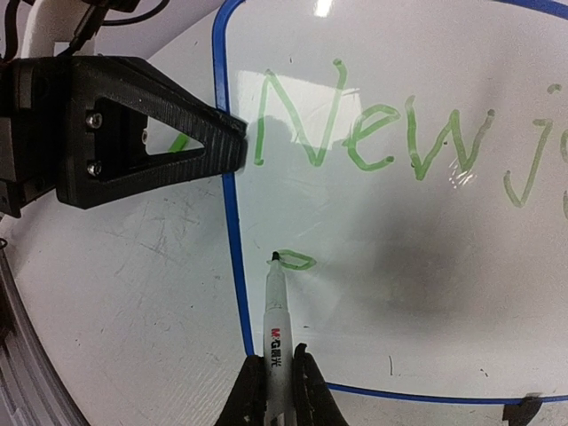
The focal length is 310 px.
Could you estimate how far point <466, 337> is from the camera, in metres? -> It's roughly 0.124 metres from the lens.
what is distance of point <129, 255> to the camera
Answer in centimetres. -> About 29.3 centimetres.
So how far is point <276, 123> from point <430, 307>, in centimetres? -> About 10.5 centimetres apart.
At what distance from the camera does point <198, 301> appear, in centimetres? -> 25.0 centimetres from the camera.
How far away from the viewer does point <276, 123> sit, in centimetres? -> Its depth is about 11.2 centimetres.
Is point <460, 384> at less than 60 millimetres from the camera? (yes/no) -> no
